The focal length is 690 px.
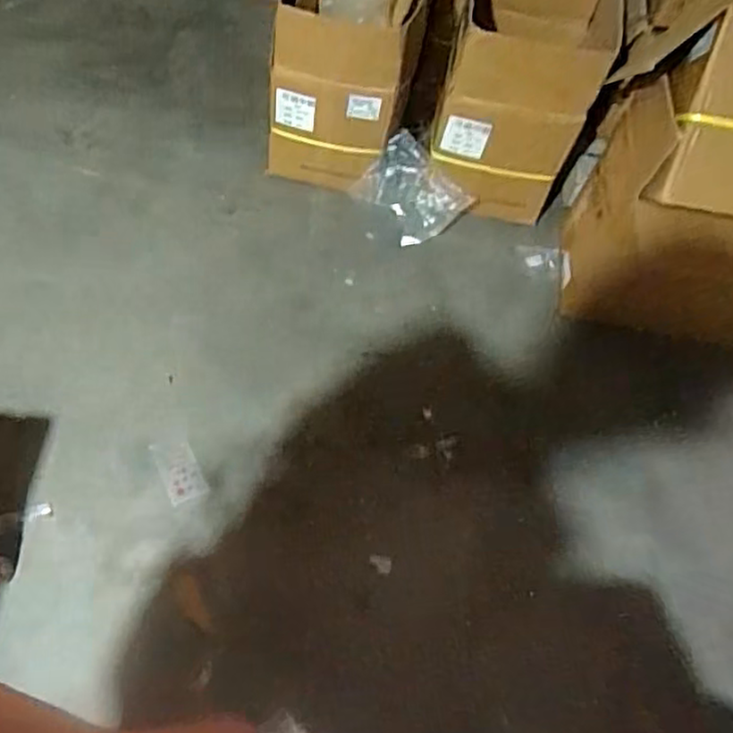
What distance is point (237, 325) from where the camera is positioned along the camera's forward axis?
1563mm

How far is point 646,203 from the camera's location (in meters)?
1.403

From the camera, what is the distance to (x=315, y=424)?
4.743 feet

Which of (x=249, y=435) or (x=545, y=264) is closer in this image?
(x=249, y=435)

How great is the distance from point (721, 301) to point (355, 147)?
2.764ft

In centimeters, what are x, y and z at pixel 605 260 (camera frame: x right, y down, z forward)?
(48.6, -22.6, 155.4)

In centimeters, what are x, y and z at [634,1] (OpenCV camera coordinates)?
(61.2, -86.2, 173.0)

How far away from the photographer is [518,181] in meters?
1.662

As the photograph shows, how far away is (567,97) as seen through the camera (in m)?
1.528

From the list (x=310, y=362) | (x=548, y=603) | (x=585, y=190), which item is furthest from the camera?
(x=585, y=190)

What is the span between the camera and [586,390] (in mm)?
1650

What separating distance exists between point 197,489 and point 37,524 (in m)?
0.306

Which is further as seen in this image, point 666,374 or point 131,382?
point 666,374

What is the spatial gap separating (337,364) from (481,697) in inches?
26.90

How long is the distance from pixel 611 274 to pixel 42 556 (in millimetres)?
1270

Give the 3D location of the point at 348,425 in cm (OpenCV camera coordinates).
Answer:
(-4.7, 11.9, 146.1)

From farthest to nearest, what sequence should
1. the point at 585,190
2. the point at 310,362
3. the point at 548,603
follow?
the point at 585,190 > the point at 310,362 > the point at 548,603

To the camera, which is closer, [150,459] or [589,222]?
[150,459]

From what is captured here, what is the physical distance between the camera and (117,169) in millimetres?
1839

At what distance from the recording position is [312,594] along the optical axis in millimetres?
1246

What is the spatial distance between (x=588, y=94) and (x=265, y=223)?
769 millimetres

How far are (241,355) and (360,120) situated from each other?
24.23 inches

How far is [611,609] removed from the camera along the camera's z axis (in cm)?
134.5
